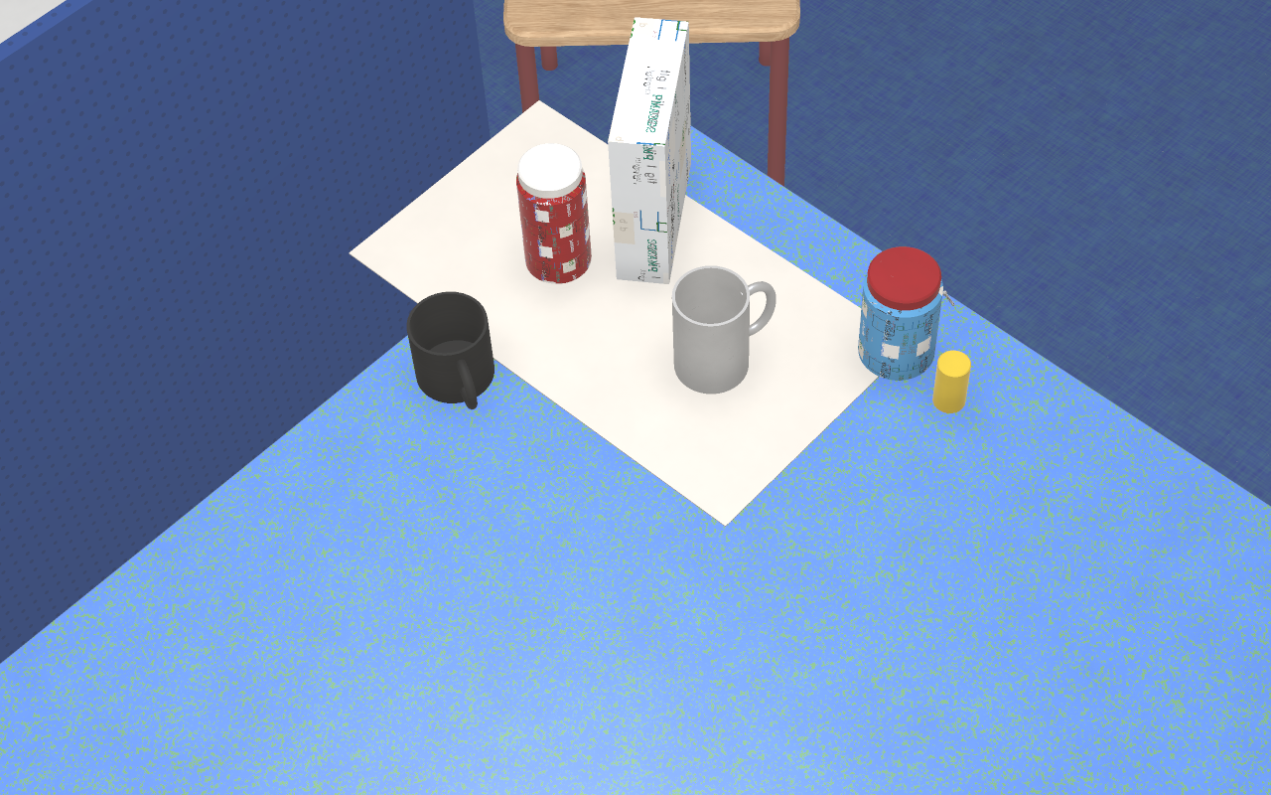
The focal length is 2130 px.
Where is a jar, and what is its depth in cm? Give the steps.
Position in the image: (900, 313)
Endpoints: (895, 380), (906, 246)
Size in pixels = sqrt((906 - 895)**2 + (380 - 246)**2) = 134 px
Physical size ~ 13.9 cm
Distance = focal length * physical size / size in pixels = 2130 * 13.9 / 134 = 220.9 cm
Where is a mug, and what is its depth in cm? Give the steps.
Position in the image: (718, 345)
Endpoints: (692, 388), (733, 271)
Size in pixels = sqrt((733 - 692)**2 + (388 - 271)**2) = 124 px
Physical size ~ 12.6 cm
Distance = focal length * physical size / size in pixels = 2130 * 12.6 / 124 = 216.4 cm
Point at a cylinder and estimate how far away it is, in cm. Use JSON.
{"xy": [951, 382], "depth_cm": 208.3}
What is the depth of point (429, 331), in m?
2.17
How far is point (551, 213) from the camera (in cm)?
214.1
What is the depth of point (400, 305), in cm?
282.4
